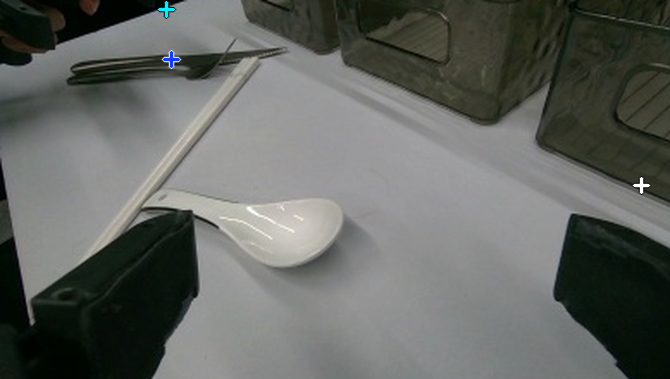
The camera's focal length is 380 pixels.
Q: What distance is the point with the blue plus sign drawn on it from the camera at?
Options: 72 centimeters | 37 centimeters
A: 37 centimeters
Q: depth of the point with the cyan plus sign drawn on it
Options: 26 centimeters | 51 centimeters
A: 51 centimeters
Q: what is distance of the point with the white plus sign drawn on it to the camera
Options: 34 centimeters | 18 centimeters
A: 18 centimeters
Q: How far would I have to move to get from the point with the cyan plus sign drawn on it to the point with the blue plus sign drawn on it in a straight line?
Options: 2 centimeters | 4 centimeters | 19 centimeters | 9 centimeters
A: 19 centimeters
